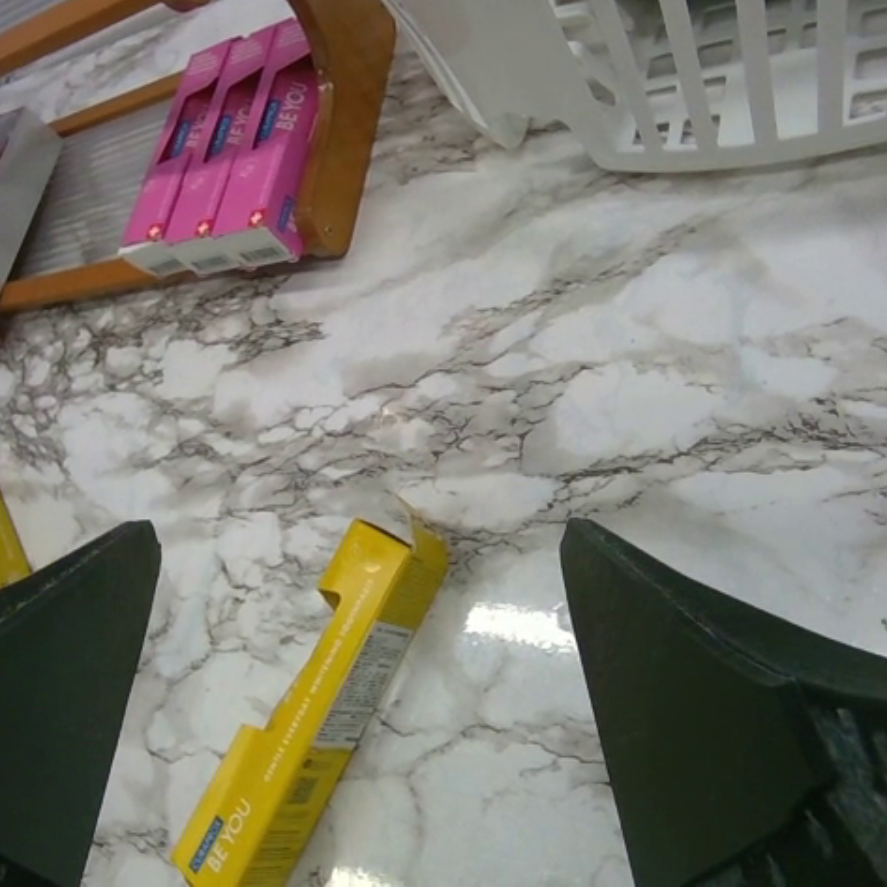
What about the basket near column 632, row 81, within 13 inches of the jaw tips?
yes
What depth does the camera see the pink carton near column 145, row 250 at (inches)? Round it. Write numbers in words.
seventeen inches
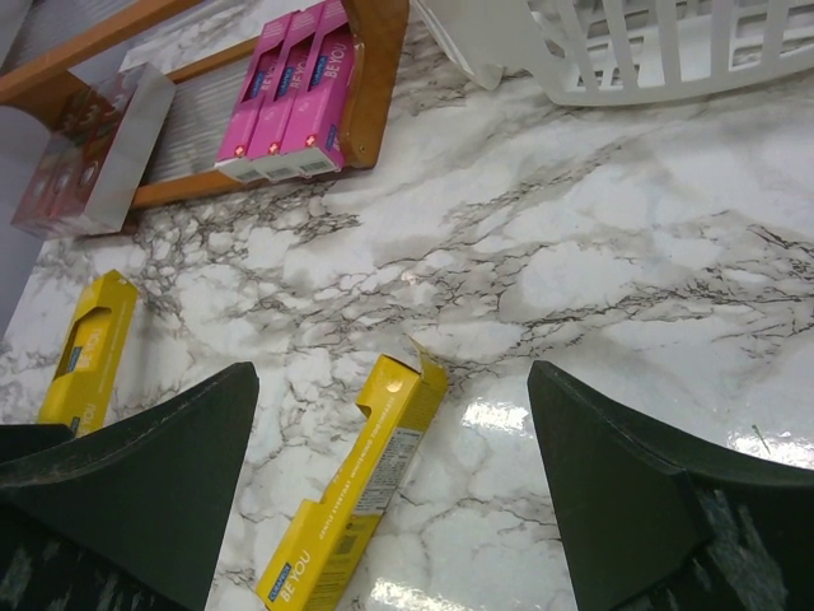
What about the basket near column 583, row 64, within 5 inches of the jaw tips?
no
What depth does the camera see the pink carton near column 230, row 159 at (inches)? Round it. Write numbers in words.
sixteen inches
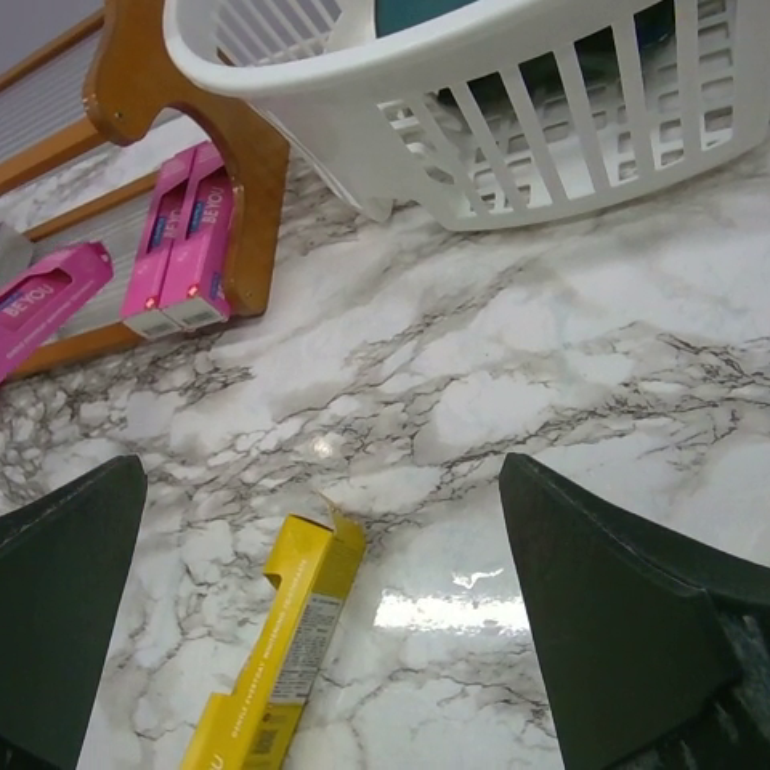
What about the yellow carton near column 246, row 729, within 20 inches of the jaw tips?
yes
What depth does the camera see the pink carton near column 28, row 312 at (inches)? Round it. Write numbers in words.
seventeen inches
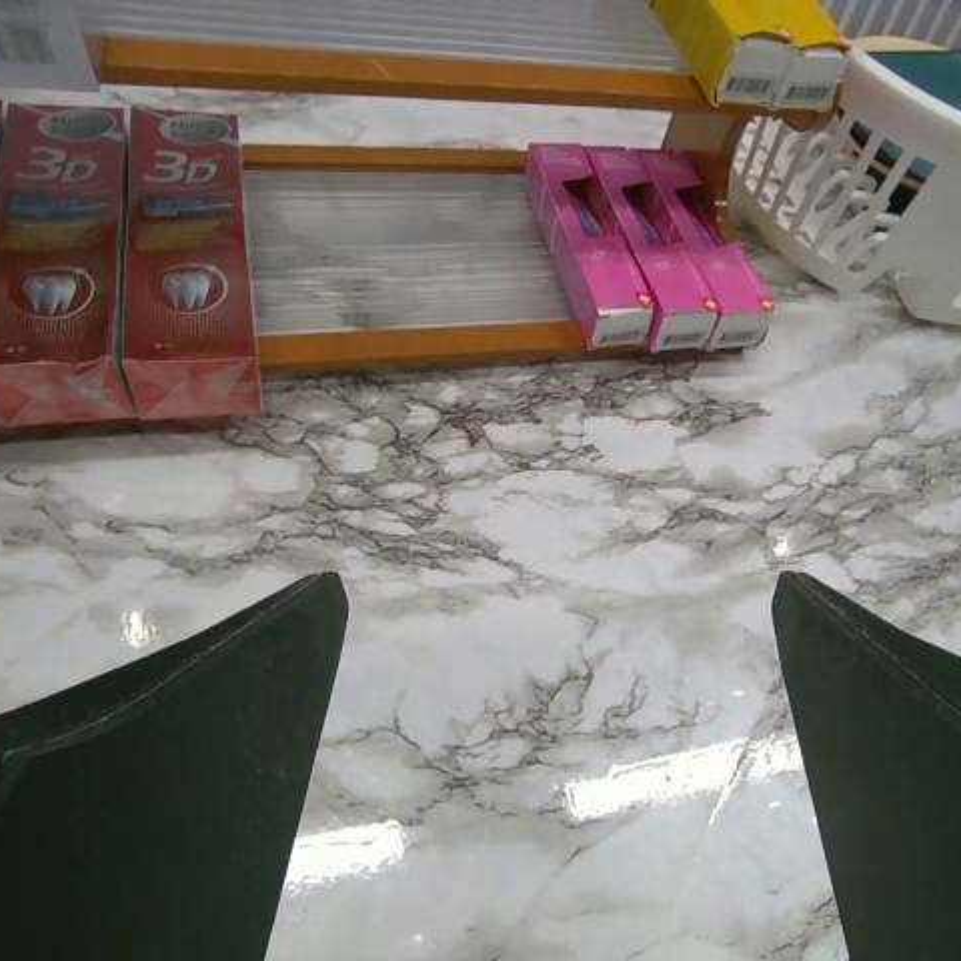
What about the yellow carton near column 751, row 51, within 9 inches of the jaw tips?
no
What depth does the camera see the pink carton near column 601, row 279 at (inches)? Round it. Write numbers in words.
eighteen inches
